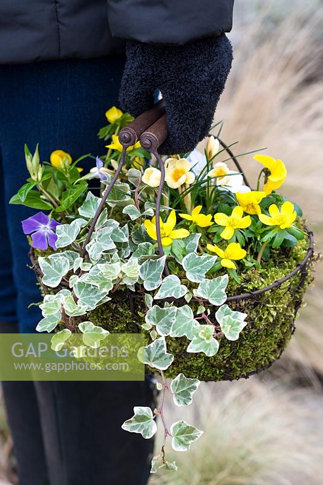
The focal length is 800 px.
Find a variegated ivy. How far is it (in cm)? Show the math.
Location: (160, 316)
Edges: (80, 207), (201, 432)
Span in pixels = √((201 - 80)² + (432 - 207)²) = 255 px
Real span ≈ 24.0 cm
Depth = focal length · real span / span in pixels = 800 · 24.0 / 255 = 75.3 cm
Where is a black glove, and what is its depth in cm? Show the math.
Location: (177, 86)
Edges: (133, 115), (227, 39)
Span in pixels = √((227 - 133)² + (115 - 39)²) = 121 px
Real span ≈ 11.7 cm
Depth = focal length · real span / span in pixels = 800 · 11.7 / 121 = 77.4 cm
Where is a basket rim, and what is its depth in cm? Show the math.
Location: (234, 296)
Edges: (35, 272), (304, 272)
Span in pixels = 304 - 35 = 269 px
Real span ≈ 25.7 cm
Depth = focal length · real span / span in pixels = 800 · 25.7 / 269 = 76.4 cm
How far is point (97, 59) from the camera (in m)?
0.85
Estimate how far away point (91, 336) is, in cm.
75.3
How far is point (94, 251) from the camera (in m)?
0.76
